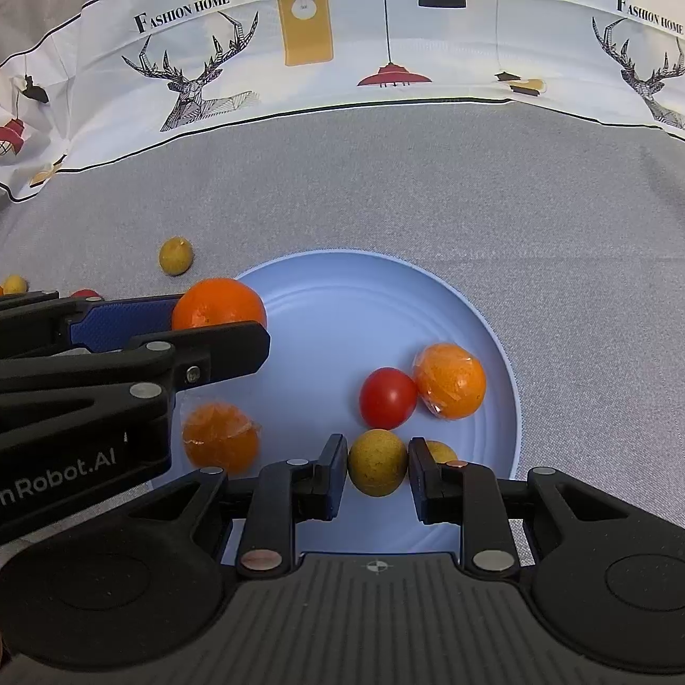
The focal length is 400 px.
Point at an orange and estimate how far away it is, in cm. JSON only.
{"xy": [450, 381], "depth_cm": 18.9}
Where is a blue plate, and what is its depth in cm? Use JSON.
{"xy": [345, 312], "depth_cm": 24.0}
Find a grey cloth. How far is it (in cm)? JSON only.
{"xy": [617, 257], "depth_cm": 25.8}
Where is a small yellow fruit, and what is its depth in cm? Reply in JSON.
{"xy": [175, 253], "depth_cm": 26.0}
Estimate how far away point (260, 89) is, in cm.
37.7
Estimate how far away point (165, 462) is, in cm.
8.3
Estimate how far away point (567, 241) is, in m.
0.265
